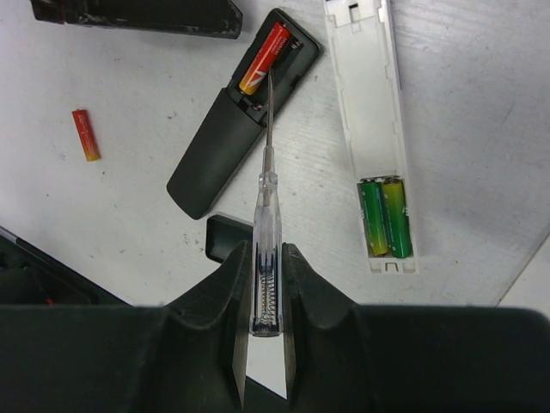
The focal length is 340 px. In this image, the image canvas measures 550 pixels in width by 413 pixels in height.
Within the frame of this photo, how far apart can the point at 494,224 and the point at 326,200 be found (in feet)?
0.308

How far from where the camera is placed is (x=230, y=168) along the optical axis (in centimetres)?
22.6

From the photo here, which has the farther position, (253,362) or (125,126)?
(253,362)

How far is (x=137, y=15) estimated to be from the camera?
0.518ft

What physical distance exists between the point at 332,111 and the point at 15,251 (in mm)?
423

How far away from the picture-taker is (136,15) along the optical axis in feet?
0.517

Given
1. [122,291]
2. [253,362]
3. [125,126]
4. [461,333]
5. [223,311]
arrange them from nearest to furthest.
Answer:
[461,333], [223,311], [125,126], [253,362], [122,291]

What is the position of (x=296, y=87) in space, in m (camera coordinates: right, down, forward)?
(0.014, -0.070, 0.201)

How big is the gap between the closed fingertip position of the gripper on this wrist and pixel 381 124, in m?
0.083

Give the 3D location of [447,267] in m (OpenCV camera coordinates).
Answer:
(0.104, 0.037, 0.201)

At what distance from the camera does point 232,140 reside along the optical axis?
217mm

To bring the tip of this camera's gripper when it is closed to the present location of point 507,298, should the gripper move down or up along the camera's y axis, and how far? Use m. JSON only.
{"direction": "down", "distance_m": 0.035}

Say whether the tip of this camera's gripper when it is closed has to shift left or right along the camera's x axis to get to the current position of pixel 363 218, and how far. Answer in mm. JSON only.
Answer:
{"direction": "right", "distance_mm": 53}

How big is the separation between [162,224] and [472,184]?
232 mm

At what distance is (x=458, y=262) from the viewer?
0.647 feet

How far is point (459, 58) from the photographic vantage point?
0.162 metres

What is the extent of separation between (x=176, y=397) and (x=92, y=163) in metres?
0.309

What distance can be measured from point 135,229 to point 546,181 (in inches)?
11.82

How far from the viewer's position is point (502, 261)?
187 mm

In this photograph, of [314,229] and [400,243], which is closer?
[400,243]

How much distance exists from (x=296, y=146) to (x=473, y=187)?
103 mm

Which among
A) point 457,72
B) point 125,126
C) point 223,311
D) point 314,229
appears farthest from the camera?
point 125,126

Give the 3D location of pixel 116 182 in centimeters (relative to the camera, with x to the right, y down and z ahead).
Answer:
(-13.8, -2.0, 29.7)

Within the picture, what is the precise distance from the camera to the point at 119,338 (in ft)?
0.104

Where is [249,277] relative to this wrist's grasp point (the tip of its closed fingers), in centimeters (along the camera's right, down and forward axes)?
(-0.4, 0.4, -4.3)

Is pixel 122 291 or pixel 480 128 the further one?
pixel 122 291

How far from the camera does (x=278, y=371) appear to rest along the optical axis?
297 mm
